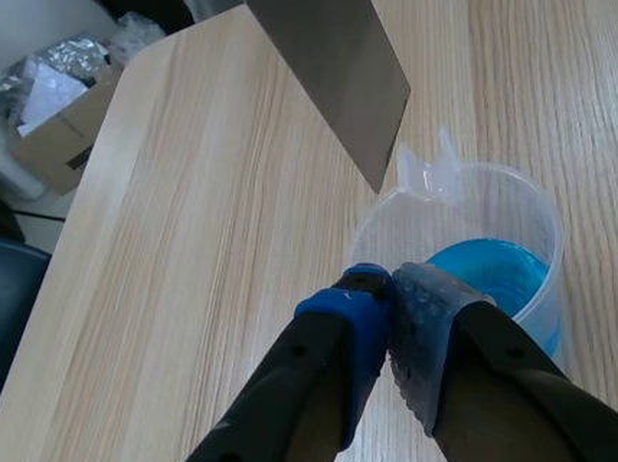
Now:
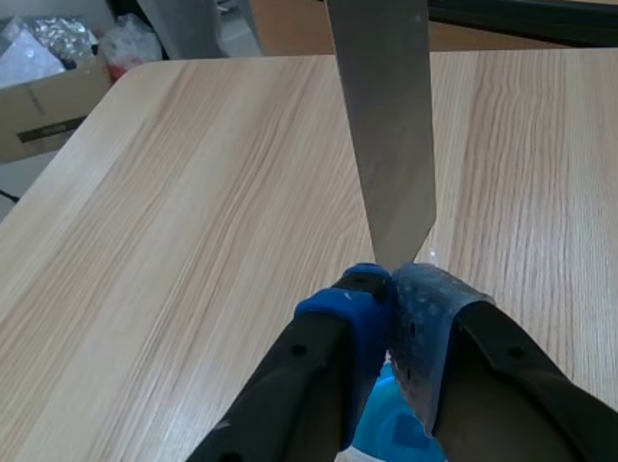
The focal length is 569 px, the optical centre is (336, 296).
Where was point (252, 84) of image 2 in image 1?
[243, 32]
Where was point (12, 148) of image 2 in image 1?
[67, 178]
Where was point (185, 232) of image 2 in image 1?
[217, 196]
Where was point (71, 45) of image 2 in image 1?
[85, 63]
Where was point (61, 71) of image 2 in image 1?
[84, 91]
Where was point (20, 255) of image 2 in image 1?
[82, 263]
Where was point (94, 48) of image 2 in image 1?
[106, 58]
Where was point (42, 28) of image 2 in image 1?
[55, 56]
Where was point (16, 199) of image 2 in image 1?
hidden
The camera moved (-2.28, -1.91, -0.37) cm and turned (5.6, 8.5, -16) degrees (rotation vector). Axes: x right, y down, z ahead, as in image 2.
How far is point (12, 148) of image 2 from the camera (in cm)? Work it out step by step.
Match in image 1: (67, 178)
Lens distortion: small
Corrected for the turn = (67, 178) rotated by (-5.6, -8.5, 16) degrees = (3, 142)
Parallax in x = 3 - 12 = -9 px, too small to triangulate
Depth ~ 200.2 cm
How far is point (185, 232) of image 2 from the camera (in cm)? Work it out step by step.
Match in image 1: (217, 196)
Lens distortion: small
Corrected for the turn = (217, 196) rotated by (-5.6, -8.5, 16) degrees = (155, 208)
Parallax in x = 155 - 185 = -30 px
Pixels from centre = 155 - 336 = -181 px
Depth = (focal length * move right - pixels from centre * move ahead) / parallax = (569 * (-2.28) - (-181) * (-0.37)) / (-30) = (-1297.32 - 66.97) / (-30) = -1364.29 / (-30) = 45.5 cm
